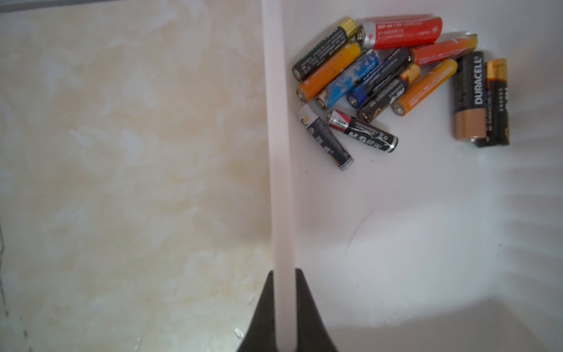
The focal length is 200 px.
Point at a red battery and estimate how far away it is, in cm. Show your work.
Location: (382, 33)
Endpoints: (356, 34), (441, 31)
Size in the image = sqrt((441 - 356)^2 + (34 - 31)^2) = 85 px
Actual size ≈ 5.2 cm
Depth = focal length * actual size / size in the image = 200 * 5.2 / 85 = 12.2 cm
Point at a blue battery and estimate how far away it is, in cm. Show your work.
Location: (339, 87)
Endpoints: (319, 105), (377, 53)
Size in the image = sqrt((377 - 319)^2 + (105 - 53)^2) = 78 px
Actual size ≈ 4.7 cm
Depth = focal length * actual size / size in the image = 200 * 4.7 / 78 = 12.1 cm
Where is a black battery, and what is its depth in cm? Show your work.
Location: (358, 130)
Endpoints: (328, 116), (395, 146)
Size in the image = sqrt((395 - 328)^2 + (146 - 116)^2) = 73 px
Actual size ≈ 4.5 cm
Depth = focal length * actual size / size in the image = 200 * 4.5 / 73 = 12.3 cm
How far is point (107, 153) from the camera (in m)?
0.12
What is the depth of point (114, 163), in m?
0.12
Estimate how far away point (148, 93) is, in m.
0.12
